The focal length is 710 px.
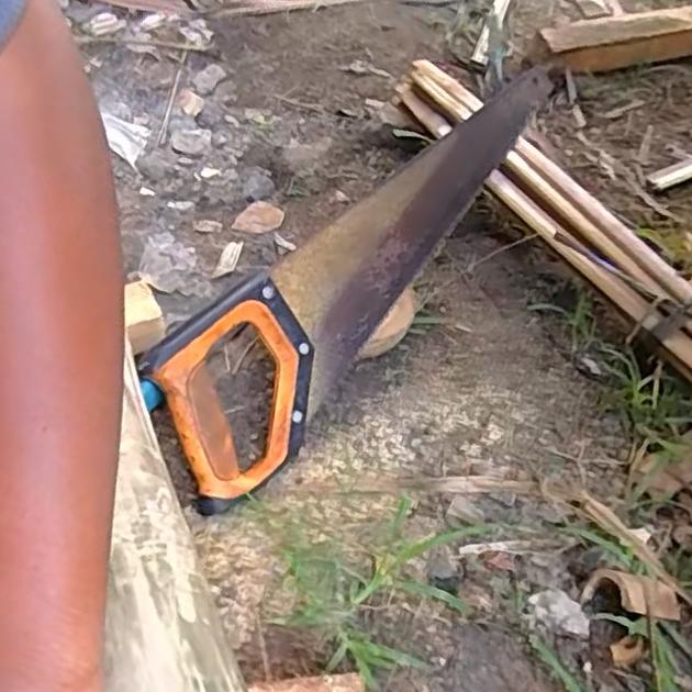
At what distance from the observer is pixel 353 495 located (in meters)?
0.57

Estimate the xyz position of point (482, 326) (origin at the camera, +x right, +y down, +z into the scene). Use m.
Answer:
(0.134, -0.019, 0.696)

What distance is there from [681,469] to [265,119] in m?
0.58

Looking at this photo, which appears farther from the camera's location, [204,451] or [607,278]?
[607,278]

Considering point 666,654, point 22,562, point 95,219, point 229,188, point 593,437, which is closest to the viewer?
point 22,562

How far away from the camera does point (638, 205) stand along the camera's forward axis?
33.28 inches

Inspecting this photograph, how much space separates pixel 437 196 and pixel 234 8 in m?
0.50

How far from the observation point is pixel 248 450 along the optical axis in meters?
0.58

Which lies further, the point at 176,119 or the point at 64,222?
the point at 176,119

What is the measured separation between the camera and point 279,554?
20.53 inches

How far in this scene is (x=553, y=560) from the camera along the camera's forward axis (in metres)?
0.55

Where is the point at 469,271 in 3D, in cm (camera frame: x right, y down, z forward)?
(12.7, -7.6, 73.2)

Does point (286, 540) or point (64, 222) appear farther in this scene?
point (286, 540)

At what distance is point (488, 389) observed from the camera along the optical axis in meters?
0.65

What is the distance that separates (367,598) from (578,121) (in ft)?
2.25

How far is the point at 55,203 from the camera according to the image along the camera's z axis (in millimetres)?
261

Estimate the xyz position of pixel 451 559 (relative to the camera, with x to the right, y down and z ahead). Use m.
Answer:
(0.081, 0.163, 0.543)

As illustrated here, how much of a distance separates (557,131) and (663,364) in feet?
1.26

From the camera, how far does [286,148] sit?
81.0 centimetres

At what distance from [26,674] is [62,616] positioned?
0.02 meters

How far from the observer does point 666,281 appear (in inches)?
24.41

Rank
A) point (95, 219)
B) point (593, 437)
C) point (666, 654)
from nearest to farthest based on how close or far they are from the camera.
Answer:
point (95, 219), point (666, 654), point (593, 437)

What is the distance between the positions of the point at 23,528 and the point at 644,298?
1.764ft
